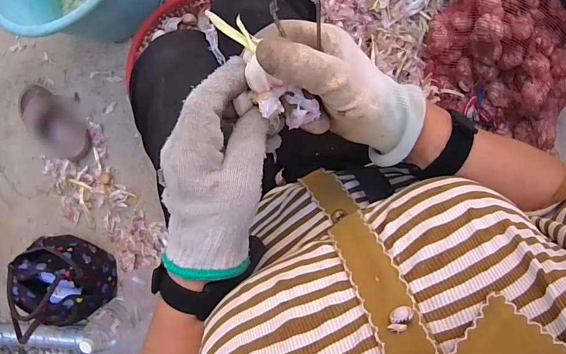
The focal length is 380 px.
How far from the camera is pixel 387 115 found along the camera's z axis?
25.7 centimetres

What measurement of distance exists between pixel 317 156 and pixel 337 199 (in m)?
0.07

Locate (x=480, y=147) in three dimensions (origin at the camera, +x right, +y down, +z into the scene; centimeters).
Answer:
(15.6, -2.2, 27.1)

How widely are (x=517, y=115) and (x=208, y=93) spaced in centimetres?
81.1

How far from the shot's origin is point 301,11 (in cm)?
45.0

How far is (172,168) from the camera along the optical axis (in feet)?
0.78

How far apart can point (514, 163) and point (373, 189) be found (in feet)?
0.41

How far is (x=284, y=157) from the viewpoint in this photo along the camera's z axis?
0.42 metres

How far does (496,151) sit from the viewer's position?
0.885ft

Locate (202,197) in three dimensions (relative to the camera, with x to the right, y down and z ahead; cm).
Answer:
(-5.2, 1.4, 24.3)

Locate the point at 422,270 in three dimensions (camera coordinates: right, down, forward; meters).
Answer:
(0.077, 0.050, 0.194)

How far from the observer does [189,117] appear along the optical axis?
0.759 ft

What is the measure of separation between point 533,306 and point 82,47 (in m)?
0.92

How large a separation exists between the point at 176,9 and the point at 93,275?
58.1 centimetres

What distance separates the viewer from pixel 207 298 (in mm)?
272

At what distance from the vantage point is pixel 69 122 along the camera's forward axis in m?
0.77

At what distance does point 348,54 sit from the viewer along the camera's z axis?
245 mm
